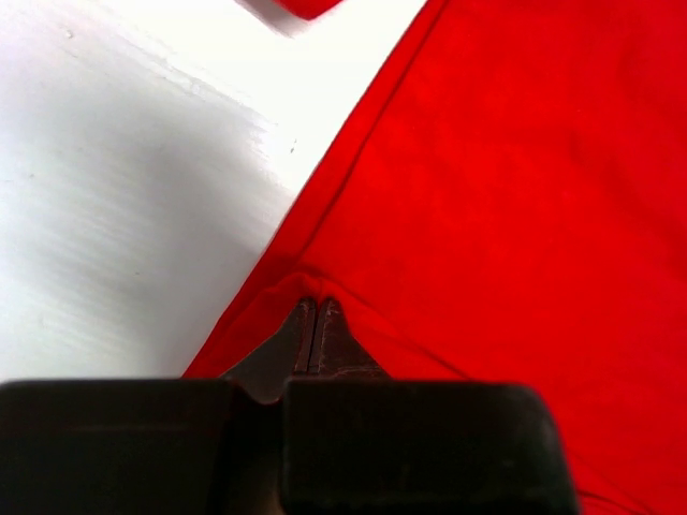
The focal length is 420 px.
Question: Need depth of the point at (x=195, y=93) from the camera. A rough figure will do.
Answer: 6 inches

Question: Calculate the distance from the point at (x=41, y=398) to the point at (x=678, y=362). A rough figure will do.
Answer: 12 inches

Question: For the point at (x=535, y=376) and the point at (x=357, y=164), whose distance to the camera is larger?
Answer: the point at (x=535, y=376)

